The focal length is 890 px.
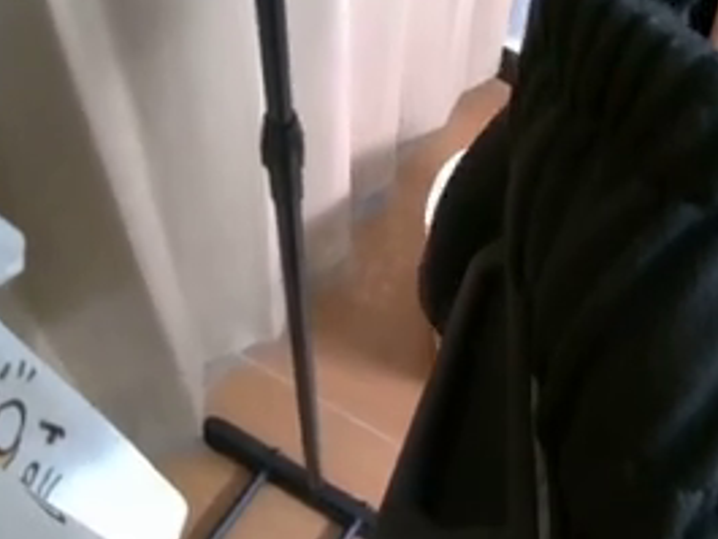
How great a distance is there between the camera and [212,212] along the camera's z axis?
3.745ft

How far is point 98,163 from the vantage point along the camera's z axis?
0.91m

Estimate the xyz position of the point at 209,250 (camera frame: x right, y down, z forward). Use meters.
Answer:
(-0.184, -0.024, 1.188)

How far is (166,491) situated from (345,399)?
579 mm

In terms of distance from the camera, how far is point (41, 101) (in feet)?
2.64

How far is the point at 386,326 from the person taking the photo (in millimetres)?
1564

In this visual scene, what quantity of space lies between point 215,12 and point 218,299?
1.528 feet

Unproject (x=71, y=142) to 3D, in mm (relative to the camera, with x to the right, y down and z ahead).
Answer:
(-253, -115, 859)

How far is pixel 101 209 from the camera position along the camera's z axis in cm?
95.2

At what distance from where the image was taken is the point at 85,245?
0.96 meters

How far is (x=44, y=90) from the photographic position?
0.80m

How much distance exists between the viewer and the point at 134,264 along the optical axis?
3.446 feet

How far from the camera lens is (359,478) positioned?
1401 mm

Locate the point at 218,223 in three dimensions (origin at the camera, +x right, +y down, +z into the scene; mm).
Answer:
(-170, -57, 1161)

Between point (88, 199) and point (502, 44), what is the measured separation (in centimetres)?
115.9
